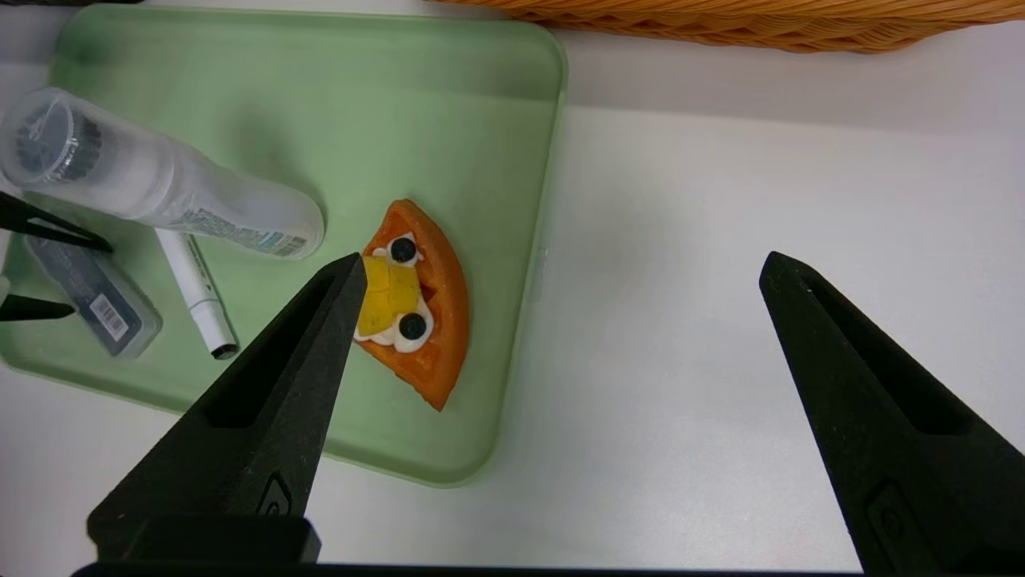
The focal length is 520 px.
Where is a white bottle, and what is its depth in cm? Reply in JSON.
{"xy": [83, 157], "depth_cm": 18.7}
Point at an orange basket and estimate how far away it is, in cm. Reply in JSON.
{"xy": [791, 25], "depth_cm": 24.6}
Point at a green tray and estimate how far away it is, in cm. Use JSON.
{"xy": [371, 109], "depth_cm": 33.1}
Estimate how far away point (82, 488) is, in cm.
34.8
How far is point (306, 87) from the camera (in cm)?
34.3
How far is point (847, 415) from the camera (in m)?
0.081
